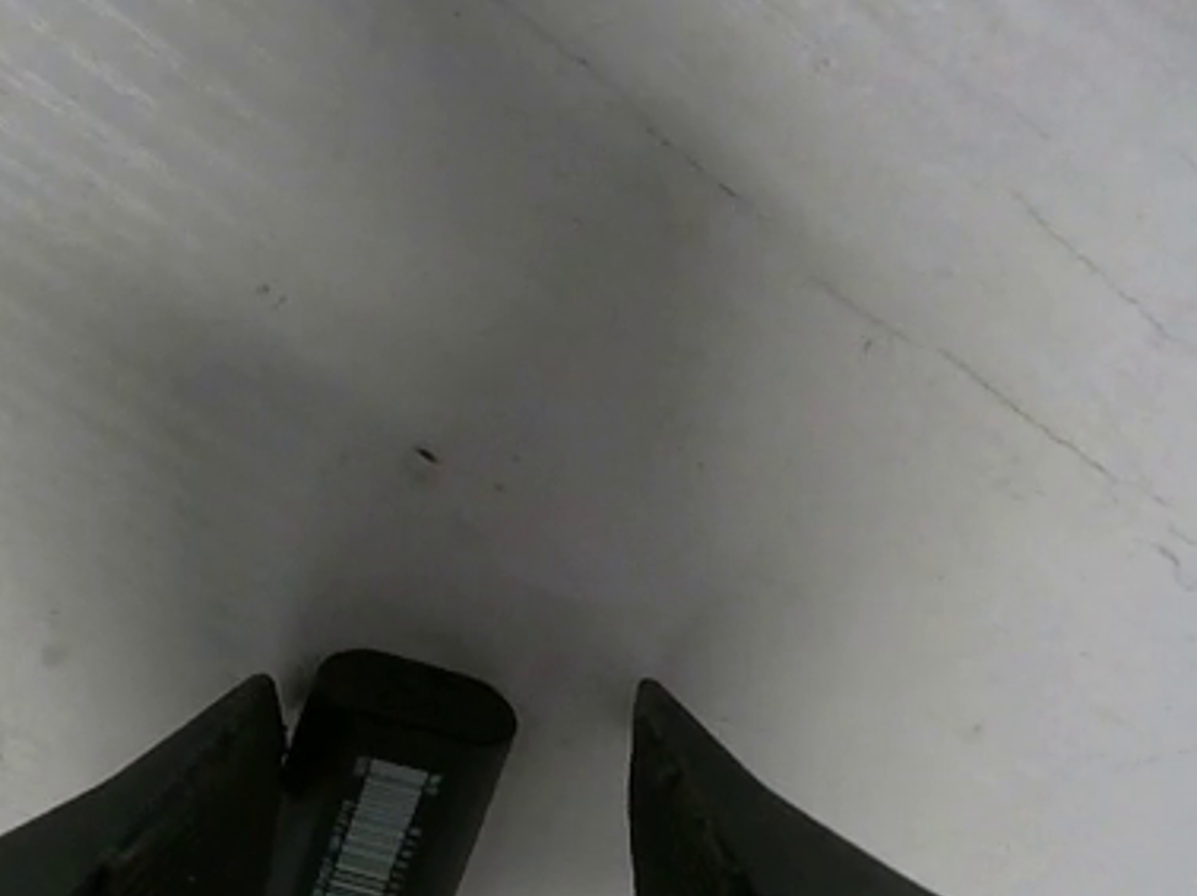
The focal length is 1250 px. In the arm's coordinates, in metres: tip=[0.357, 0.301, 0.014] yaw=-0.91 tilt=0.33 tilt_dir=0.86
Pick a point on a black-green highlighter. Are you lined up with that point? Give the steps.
Black-green highlighter: pixel (400, 742)
Spot straight below the gripper: (451, 707)
Offset right in the image ≈ -0.005 m
Offset up in the image ≈ 0.003 m
Image right, in the arm's axes = (cos(yaw), sin(yaw)) = (cos(-0.91), sin(-0.91)) = (0.614, -0.790)
Image up, in the arm's axes = (-sin(yaw), cos(yaw)) = (0.790, 0.614)
Move = offset right * image right + offset up * image up = -0.005 * (0.614, -0.790) + 0.003 * (0.790, 0.614) = (-0.001, 0.006) m
Goal = tip + move = (0.357, 0.301) + (-0.001, 0.006) = (0.356, 0.307) m
Distance to move = sqrt((-0.001)^2 + 0.006^2) = 0.006 m
Lined up (within 0.02 m)? 0.006 < 0.02, so yes
